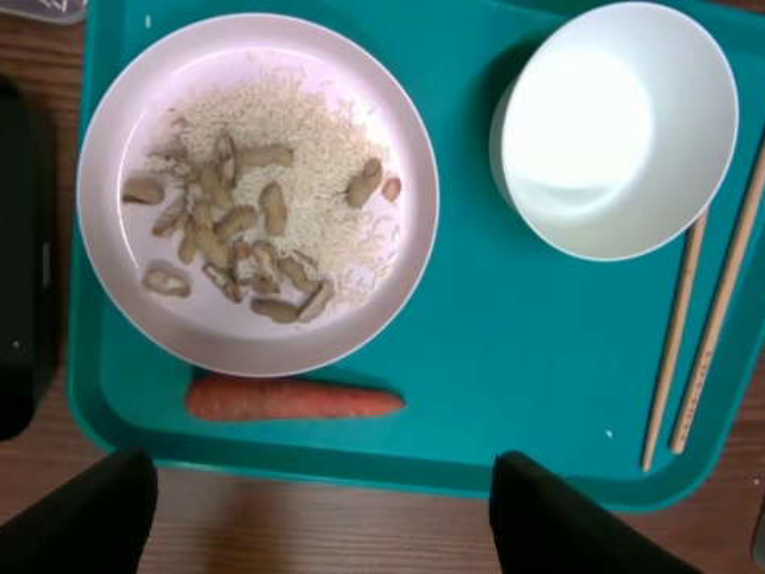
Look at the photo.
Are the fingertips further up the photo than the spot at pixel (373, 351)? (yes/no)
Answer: No.
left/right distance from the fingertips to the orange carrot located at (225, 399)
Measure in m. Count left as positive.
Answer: 0.055
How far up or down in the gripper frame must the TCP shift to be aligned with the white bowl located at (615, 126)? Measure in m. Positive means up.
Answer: 0.027
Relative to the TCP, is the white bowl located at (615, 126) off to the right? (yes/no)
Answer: Yes.
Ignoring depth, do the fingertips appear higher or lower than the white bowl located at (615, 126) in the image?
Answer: Lower.
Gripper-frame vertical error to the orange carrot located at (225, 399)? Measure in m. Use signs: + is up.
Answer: -0.110
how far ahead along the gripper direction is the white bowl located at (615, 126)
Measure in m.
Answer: 0.227
